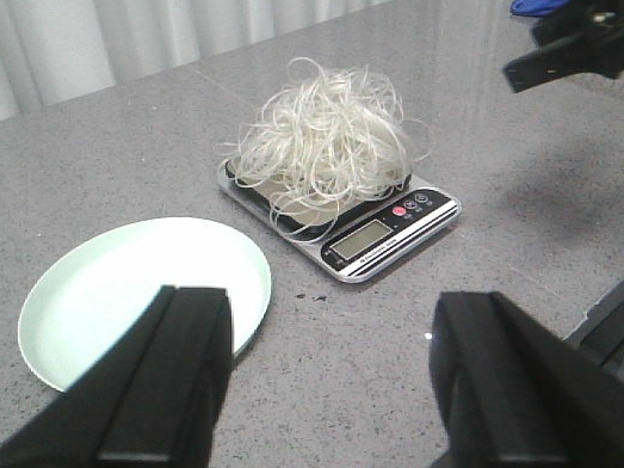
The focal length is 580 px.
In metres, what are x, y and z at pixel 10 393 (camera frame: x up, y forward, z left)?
(-0.107, 0.418, 0.204)

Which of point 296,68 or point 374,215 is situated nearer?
point 374,215

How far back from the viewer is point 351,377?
41.2cm

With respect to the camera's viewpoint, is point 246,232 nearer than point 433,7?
Yes

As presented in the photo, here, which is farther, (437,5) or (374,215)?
(437,5)

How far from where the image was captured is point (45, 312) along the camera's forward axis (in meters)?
0.456

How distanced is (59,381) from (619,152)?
0.569 m

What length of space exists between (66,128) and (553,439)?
72.1cm

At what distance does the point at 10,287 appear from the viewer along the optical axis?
1.638 feet

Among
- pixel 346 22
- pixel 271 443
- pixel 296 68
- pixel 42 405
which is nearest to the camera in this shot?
pixel 271 443

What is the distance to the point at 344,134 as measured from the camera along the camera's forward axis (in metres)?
0.488

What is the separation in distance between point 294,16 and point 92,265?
600mm

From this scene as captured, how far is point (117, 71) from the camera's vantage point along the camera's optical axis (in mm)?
799

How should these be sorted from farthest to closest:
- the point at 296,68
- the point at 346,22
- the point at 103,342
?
the point at 346,22
the point at 296,68
the point at 103,342

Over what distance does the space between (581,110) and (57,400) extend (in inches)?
28.41

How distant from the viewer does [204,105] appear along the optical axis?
0.738 meters

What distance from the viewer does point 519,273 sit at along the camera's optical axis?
48.0 cm

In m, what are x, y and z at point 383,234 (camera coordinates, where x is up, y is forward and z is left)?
(-0.001, 0.494, -0.061)

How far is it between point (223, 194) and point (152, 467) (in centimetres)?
52.0

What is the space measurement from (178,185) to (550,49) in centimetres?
37.8

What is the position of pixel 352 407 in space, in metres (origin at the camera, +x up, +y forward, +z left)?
(-0.114, 0.395, -0.027)

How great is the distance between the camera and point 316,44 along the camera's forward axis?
0.880 m

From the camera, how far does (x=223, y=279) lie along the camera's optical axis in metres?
0.483
